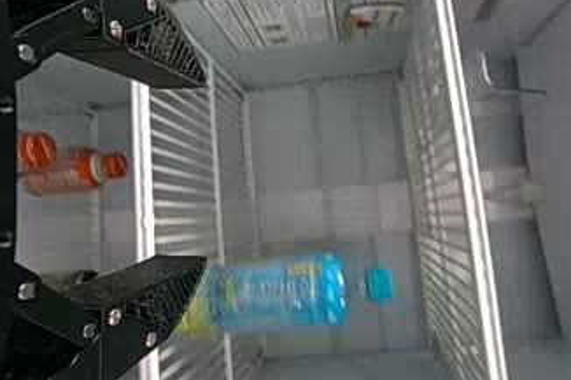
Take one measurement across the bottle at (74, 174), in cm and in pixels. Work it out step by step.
True size ≈ 5.9 cm
Endpoints: (72, 149), (76, 191)
Size in pixels = √((76 - 72)² + (191 - 149)²) = 42 px
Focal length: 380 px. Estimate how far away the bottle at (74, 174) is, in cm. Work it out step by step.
Distance from the camera = focal length × true size / size in pixels = 380 × 5.9 / 42 = 53.4 cm
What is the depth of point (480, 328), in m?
0.299
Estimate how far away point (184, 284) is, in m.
0.157
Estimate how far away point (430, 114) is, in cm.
45.5
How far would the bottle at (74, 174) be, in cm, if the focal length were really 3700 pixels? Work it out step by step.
Distance from the camera = focal length × true size / size in pixels = 3700 × 5.9 / 42 = 519.8 cm
